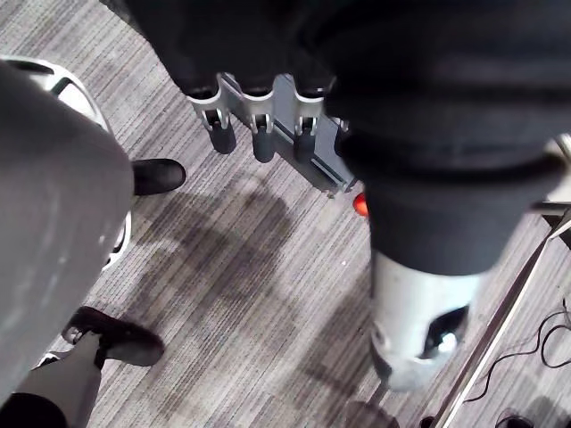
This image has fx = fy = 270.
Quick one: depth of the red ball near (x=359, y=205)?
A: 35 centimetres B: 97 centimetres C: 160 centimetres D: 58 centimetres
D
